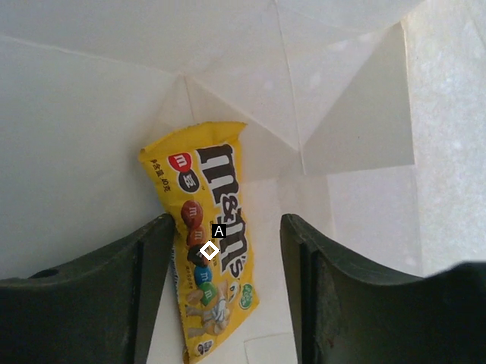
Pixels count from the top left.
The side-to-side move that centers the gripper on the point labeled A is 9 mm to the left.
